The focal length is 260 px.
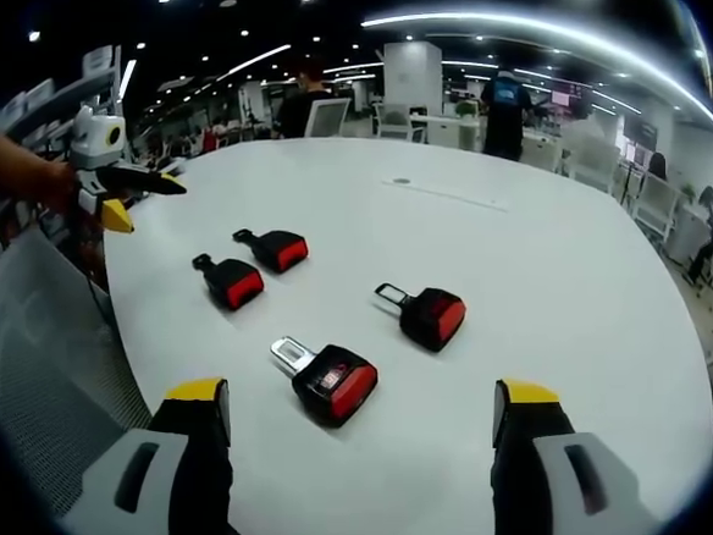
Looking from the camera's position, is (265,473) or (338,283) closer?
(265,473)

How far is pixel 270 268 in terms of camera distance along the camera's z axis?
0.32 meters

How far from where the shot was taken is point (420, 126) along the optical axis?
2465 millimetres

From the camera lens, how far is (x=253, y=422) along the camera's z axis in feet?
0.53

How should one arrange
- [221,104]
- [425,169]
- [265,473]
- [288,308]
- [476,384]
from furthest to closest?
[221,104]
[425,169]
[288,308]
[476,384]
[265,473]

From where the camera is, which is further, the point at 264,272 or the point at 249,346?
the point at 264,272

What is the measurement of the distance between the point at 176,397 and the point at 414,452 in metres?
0.15

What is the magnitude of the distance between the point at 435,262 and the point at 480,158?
781mm

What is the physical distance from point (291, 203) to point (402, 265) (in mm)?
302

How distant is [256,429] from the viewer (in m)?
0.15

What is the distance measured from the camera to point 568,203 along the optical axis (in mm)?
507

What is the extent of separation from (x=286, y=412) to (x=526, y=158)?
316.2 cm

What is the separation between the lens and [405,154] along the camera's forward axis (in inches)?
33.88

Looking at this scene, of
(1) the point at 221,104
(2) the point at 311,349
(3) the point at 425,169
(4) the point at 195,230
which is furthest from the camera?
(1) the point at 221,104

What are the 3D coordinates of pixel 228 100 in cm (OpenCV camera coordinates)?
(-294.2, -391.3, 456.8)

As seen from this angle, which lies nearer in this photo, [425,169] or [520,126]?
[425,169]

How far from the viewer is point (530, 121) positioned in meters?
2.33

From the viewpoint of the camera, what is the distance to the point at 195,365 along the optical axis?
200 mm

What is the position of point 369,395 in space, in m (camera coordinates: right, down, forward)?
(0.010, 0.095, 0.176)

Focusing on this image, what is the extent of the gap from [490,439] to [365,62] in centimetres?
626.4

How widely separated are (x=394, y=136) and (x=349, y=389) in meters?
2.84

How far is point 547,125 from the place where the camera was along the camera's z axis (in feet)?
7.39

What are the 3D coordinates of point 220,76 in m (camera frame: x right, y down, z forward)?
(-3.159, -4.527, 4.196)
